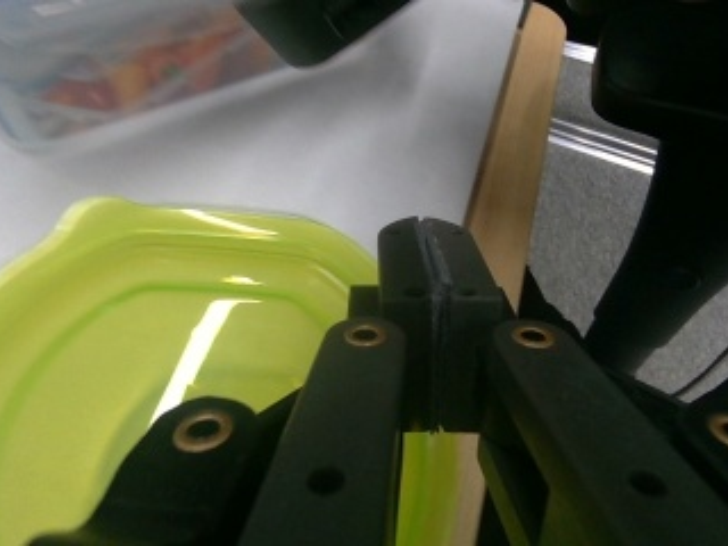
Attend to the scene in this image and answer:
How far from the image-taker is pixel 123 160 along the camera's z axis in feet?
0.68

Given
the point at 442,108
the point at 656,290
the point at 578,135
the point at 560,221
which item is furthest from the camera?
the point at 578,135

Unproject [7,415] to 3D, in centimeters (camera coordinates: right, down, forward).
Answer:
(-9.1, 3.6, 13.0)

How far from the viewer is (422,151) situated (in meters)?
0.23

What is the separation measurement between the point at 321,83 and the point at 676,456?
0.757 ft

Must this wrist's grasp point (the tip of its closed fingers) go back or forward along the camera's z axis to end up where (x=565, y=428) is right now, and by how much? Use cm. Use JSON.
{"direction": "back", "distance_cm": 5.4}

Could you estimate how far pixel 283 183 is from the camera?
21.0cm

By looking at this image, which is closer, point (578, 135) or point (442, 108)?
point (442, 108)

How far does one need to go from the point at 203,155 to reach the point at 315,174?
0.156 feet

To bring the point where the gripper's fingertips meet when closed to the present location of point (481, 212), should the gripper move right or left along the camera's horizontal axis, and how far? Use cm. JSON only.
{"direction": "right", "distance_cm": 4.0}

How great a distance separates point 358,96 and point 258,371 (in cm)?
15.0

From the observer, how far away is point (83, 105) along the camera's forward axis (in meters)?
0.19

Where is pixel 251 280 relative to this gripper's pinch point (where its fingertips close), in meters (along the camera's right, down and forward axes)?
(-0.052, 0.001, 0.056)

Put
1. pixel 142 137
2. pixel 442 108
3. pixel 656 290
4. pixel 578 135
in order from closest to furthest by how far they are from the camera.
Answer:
pixel 142 137, pixel 442 108, pixel 656 290, pixel 578 135

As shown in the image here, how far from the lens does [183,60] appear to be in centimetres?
20.1

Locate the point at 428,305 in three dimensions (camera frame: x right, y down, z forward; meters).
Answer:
(0.011, 0.006, 0.086)

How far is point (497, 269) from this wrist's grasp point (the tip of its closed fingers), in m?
0.11

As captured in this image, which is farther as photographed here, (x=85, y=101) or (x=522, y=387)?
(x=85, y=101)

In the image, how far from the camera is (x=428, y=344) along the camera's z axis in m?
0.09

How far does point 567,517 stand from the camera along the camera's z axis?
0.05m

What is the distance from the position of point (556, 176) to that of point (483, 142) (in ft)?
3.65

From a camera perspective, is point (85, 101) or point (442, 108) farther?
point (442, 108)

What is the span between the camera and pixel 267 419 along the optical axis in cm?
6.7

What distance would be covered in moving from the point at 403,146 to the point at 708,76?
15.2 centimetres

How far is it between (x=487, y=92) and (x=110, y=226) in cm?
19.3

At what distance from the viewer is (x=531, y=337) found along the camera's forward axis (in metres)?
0.08

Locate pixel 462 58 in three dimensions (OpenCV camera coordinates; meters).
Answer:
(0.055, -0.118, 0.269)
